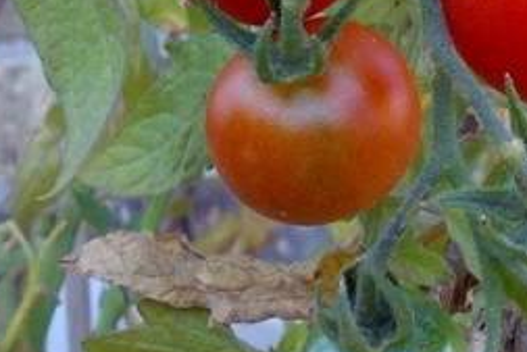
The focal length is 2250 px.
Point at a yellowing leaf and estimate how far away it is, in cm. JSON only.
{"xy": [198, 278], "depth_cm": 35.6}
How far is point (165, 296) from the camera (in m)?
0.357
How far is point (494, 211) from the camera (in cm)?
29.7
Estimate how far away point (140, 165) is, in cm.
37.0
